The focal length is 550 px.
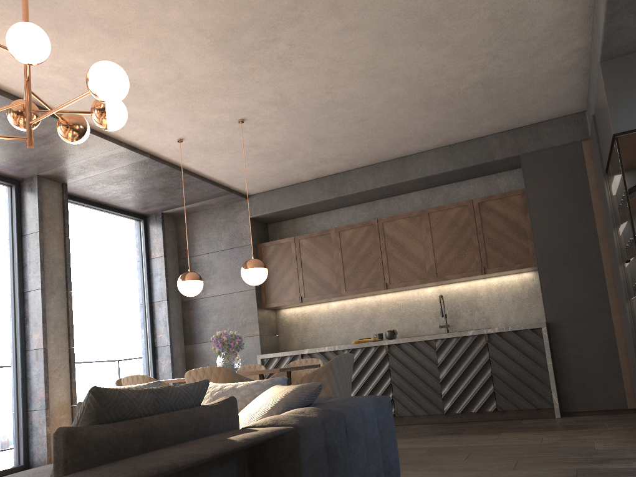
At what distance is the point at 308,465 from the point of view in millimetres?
1918

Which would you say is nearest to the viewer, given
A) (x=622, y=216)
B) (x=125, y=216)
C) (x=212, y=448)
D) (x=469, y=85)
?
(x=212, y=448)

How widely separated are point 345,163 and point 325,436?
478 cm

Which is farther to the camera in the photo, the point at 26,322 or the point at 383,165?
the point at 383,165

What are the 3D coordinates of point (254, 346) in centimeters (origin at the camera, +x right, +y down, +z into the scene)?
(-81, 138, 697)

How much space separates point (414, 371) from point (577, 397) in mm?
1647

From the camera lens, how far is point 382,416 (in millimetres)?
2687

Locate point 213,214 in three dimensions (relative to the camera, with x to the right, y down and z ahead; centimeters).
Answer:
(-142, -32, 756)

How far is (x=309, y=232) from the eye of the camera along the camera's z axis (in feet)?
24.4

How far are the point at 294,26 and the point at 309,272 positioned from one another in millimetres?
3601

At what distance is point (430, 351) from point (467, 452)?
1.98 metres

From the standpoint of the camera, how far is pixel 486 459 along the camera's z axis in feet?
12.1

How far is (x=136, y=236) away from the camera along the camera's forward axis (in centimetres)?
742

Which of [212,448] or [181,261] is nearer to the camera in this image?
[212,448]

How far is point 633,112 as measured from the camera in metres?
4.03

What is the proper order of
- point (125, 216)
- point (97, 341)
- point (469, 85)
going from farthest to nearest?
point (125, 216)
point (97, 341)
point (469, 85)

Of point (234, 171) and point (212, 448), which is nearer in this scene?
point (212, 448)

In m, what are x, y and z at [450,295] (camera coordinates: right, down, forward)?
(1.58, 0.68, 6.53)

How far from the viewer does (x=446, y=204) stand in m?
6.73

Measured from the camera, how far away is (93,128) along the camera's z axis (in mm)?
5046

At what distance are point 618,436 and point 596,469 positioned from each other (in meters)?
1.14

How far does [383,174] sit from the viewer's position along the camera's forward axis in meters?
6.61

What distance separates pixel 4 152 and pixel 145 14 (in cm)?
251
